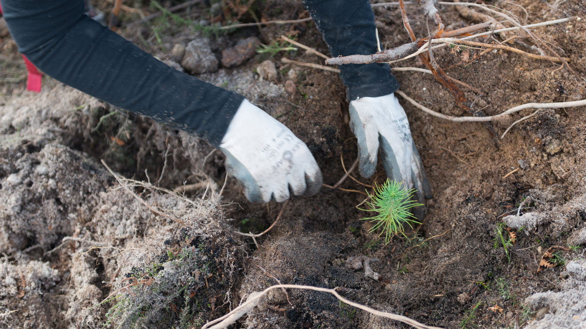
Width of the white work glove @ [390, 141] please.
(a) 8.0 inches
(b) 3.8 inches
(b)
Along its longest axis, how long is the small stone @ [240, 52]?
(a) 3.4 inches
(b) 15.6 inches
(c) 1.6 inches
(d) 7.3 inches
(a)
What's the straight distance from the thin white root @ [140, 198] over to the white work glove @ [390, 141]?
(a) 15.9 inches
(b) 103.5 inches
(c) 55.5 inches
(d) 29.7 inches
(a)
